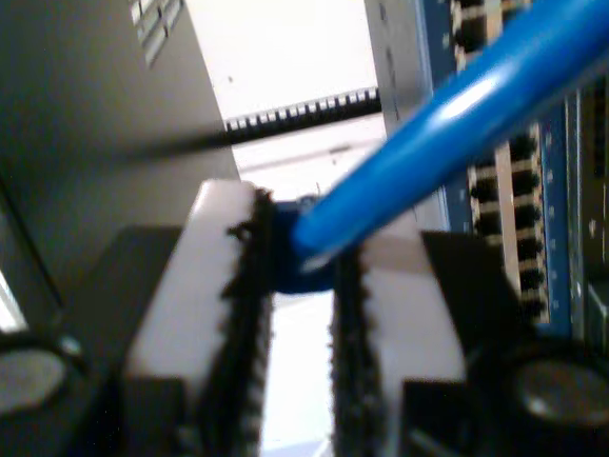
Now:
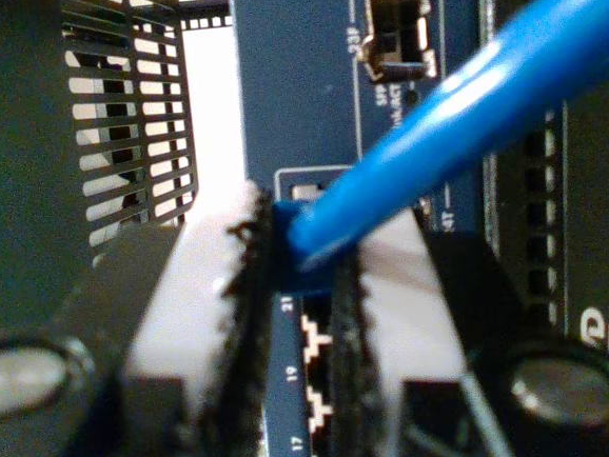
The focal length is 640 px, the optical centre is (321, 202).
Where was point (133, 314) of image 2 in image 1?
on the gripper
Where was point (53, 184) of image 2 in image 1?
out of view
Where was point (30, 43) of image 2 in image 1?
out of view
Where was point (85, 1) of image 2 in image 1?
out of view
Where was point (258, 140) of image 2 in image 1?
out of view
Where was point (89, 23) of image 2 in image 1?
out of view
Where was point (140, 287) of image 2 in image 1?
on the gripper
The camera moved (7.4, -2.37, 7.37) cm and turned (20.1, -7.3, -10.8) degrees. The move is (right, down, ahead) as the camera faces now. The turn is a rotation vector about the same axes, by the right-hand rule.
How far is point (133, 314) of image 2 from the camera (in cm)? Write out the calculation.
Match in image 1: it moves with the camera, so can't triangulate
Depth: about 7.1 cm
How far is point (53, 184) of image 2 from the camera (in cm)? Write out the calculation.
Match in image 1: out of view, so can't triangulate
Depth: about 34.3 cm
